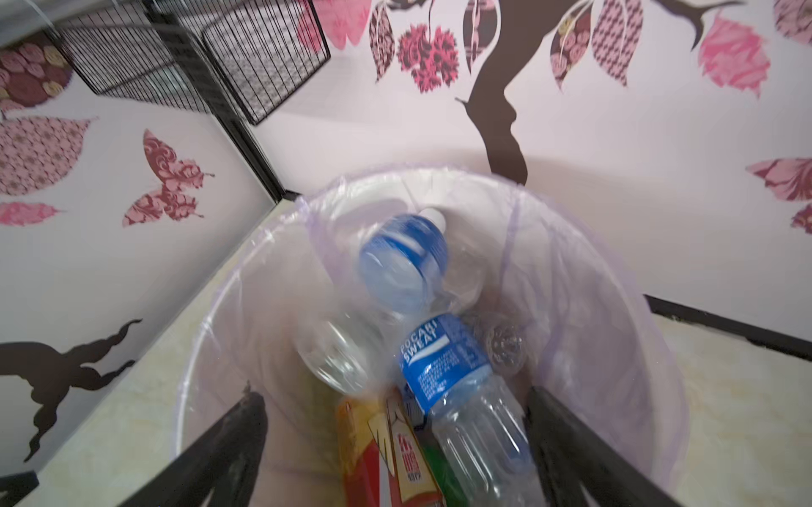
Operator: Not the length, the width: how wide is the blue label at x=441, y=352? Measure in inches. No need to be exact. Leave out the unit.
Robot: 2
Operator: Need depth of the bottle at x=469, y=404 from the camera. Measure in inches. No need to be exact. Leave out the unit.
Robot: 7
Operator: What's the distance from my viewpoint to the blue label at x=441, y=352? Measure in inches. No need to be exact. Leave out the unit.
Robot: 8
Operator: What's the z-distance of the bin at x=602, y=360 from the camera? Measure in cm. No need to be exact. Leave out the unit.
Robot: 16
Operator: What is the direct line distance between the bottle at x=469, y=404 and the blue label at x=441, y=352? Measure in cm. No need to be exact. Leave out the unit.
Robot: 3
